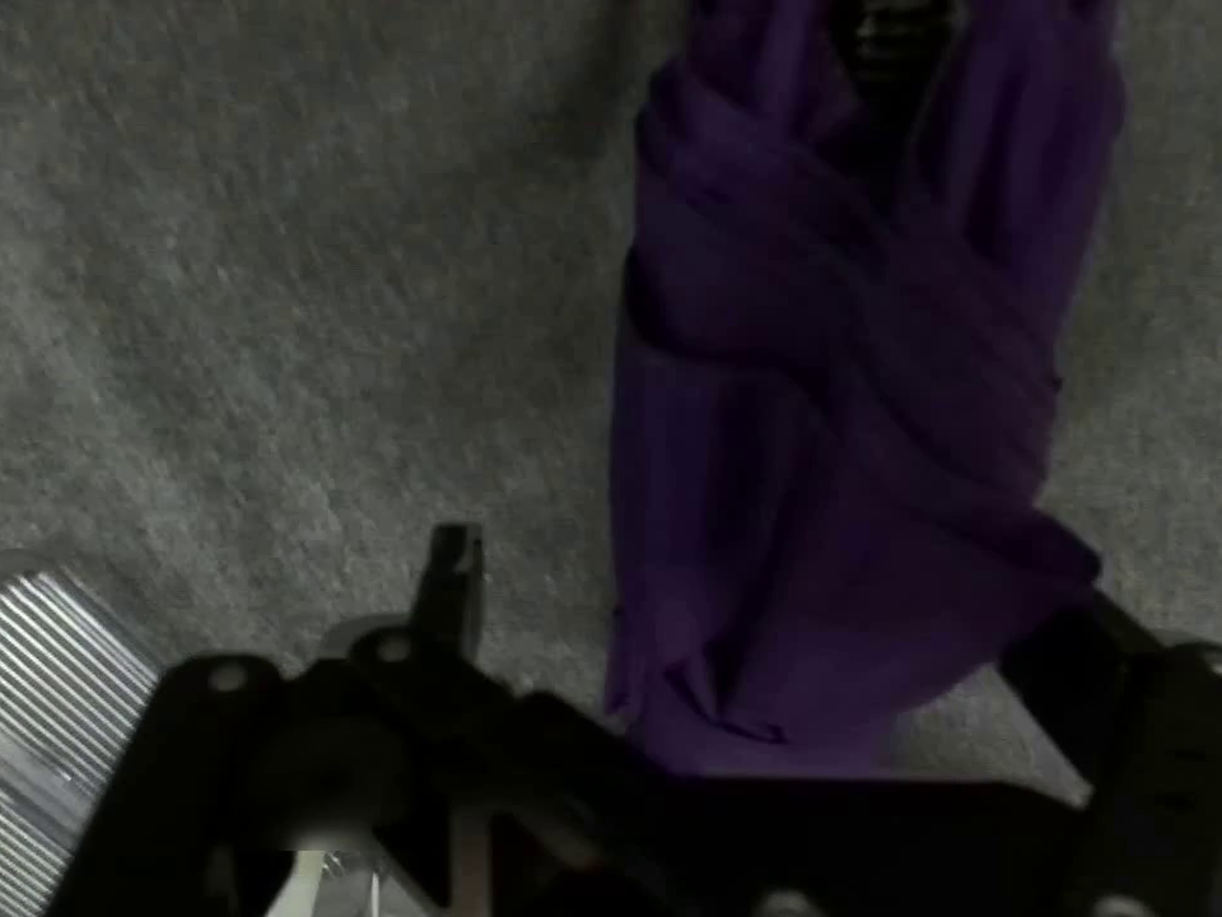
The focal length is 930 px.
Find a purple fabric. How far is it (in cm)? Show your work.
Position in the image: (844, 558)
Edges: (617, 371), (1055, 395)
Size in pixels = sqrt((1055 - 617)^2 + (395 - 371)^2) = 439 px
Actual size ≈ 6.1 cm
Distance from the camera = focal length * actual size / size in pixels = 930 * 6.1 / 439 = 12.9 cm
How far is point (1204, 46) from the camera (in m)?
0.151
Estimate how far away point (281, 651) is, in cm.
20.3
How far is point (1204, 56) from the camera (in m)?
0.152
